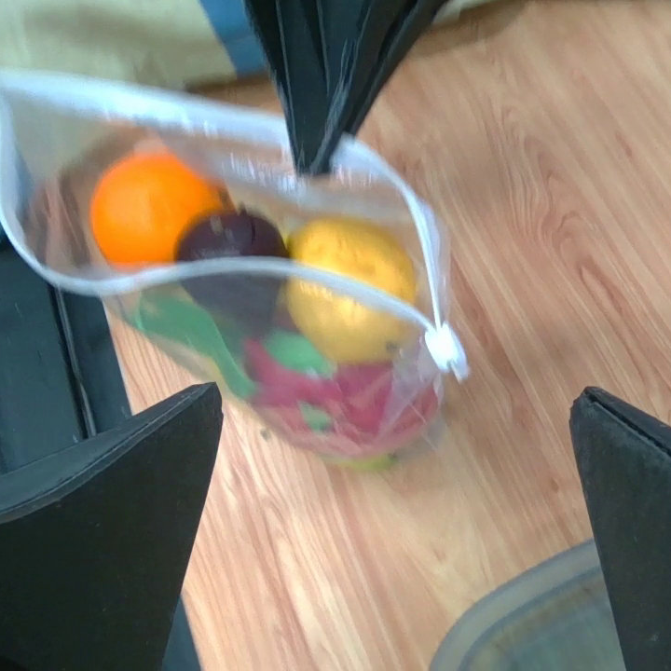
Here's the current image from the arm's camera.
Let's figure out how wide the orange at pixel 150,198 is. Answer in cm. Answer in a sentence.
The span of the orange at pixel 150,198 from edge to edge is 5.8 centimeters.

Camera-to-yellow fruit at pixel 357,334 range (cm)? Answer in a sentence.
Judging by eye, the yellow fruit at pixel 357,334 is 24.9 centimeters from the camera.

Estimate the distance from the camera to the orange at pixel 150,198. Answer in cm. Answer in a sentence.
The camera depth at the orange at pixel 150,198 is 27.7 centimeters.

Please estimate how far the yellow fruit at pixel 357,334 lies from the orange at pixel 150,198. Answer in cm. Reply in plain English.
Straight-line distance, the yellow fruit at pixel 357,334 to the orange at pixel 150,198: 11.9 centimeters.

